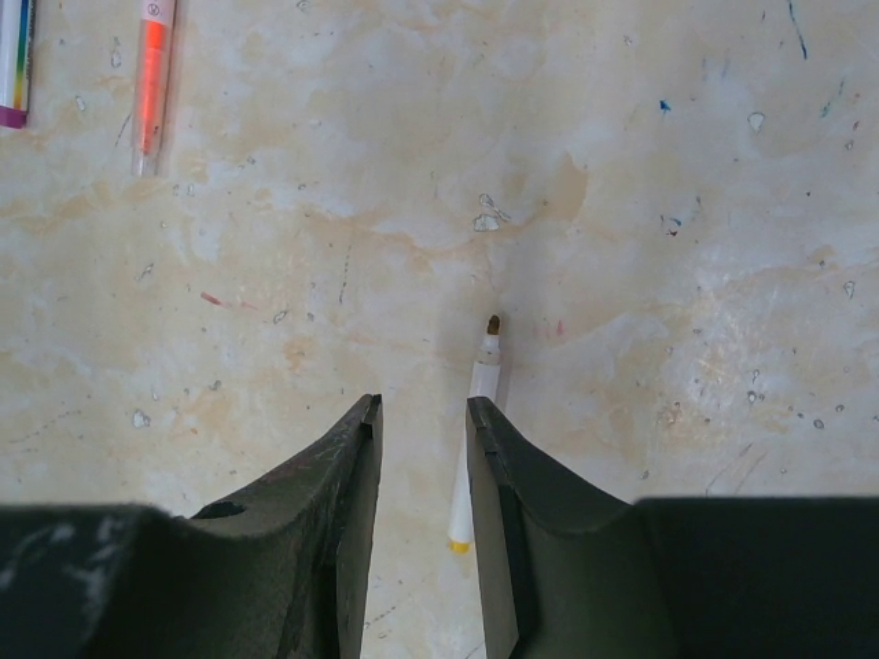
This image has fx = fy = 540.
When handing tools across in bottom-to-top image order, which of the orange pen at pixel (x=144, y=95) or the white pen at pixel (x=486, y=370) passes over first?

The white pen.

Does nudging the orange pen at pixel (x=144, y=95) on its right side, as the camera sees it, move it farther or closer, relative to the white pen at pixel (x=486, y=370)?

Farther.

Placing cropped thumbnails of the orange pen at pixel (x=144, y=95) and the white pen at pixel (x=486, y=370) side by side in their original left-to-right order, which would be at the right end, the orange pen at pixel (x=144, y=95) or the white pen at pixel (x=486, y=370)?

The white pen.

